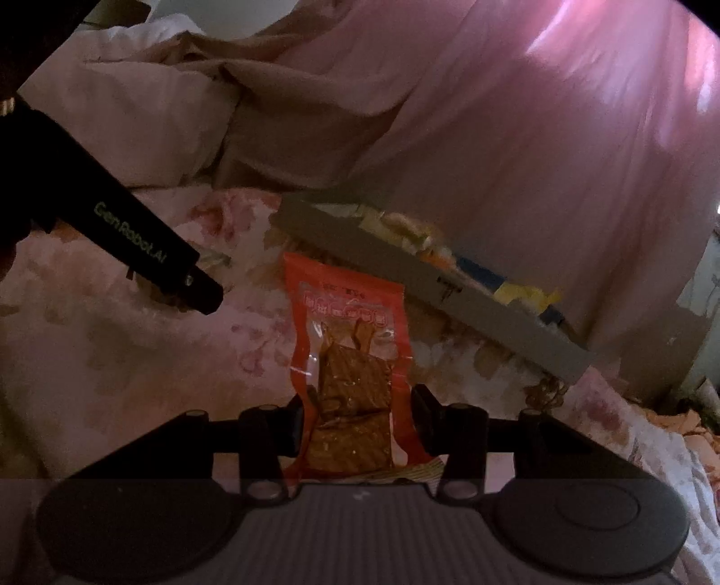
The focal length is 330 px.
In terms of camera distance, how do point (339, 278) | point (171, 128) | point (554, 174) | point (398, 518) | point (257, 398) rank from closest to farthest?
point (398, 518) → point (339, 278) → point (257, 398) → point (171, 128) → point (554, 174)

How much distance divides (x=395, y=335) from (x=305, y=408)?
6.2cm

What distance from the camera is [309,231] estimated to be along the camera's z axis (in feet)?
0.980

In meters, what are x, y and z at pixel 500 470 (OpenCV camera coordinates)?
(0.104, 0.118, 0.216)

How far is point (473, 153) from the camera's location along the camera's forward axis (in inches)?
20.90

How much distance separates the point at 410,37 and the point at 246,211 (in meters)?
0.466

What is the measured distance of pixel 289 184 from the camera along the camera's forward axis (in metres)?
0.482

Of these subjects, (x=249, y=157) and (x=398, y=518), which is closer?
(x=398, y=518)

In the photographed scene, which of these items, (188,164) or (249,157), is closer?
(188,164)

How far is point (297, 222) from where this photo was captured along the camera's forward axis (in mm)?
300

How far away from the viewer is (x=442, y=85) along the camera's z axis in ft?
1.452

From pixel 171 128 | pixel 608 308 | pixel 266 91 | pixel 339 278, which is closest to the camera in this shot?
pixel 339 278

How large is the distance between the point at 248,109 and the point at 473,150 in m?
0.391

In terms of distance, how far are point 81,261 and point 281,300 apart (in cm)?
19.0

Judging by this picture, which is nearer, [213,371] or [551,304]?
[213,371]

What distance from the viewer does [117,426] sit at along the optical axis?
0.125 meters

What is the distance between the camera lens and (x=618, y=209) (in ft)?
1.618

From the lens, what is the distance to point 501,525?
0.044 m

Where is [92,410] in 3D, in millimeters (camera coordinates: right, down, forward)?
(-136, 49, 122)

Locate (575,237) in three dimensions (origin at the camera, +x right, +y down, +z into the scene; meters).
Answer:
(0.397, -0.141, 0.520)

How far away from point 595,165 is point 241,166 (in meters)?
0.607

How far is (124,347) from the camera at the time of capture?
168mm

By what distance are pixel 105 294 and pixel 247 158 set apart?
1.099 feet
